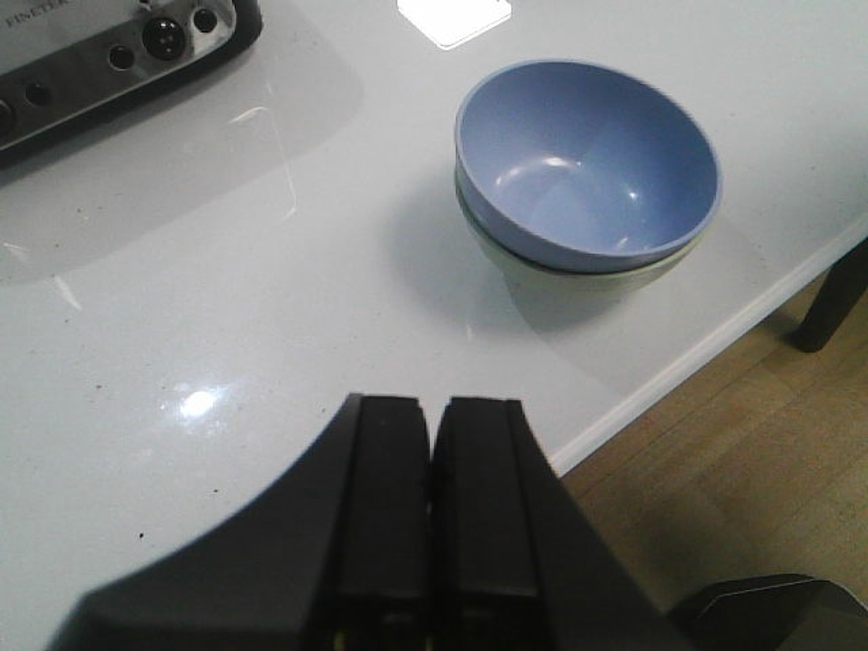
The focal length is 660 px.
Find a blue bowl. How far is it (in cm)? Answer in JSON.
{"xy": [586, 172], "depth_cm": 38.8}
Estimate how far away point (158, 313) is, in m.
0.381
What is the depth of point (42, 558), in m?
0.314
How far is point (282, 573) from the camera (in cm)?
6.9
